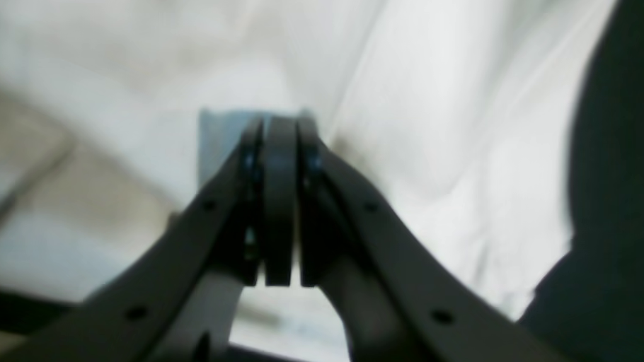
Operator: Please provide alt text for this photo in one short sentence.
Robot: A blurry close-up shows a black gripper in front of pale, crumpled material.
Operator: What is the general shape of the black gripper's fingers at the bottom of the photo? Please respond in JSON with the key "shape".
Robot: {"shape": "long and narrow"}
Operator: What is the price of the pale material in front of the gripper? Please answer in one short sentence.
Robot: The price of the pale material cannot be determined from the photo.
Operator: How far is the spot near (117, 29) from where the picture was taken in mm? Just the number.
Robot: 117
